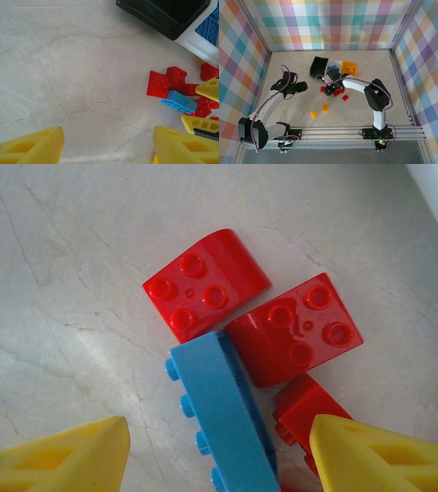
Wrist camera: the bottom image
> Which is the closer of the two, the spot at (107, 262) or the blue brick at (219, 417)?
The blue brick at (219, 417) is closer.
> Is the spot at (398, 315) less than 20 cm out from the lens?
Yes.
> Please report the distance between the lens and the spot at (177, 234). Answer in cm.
Somewhere near 13.2 cm.
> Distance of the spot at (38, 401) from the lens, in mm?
The camera is 146 mm from the spot at (38, 401).
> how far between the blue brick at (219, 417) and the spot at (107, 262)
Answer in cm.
Around 9.6 cm.
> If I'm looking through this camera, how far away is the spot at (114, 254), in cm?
13.7 cm.
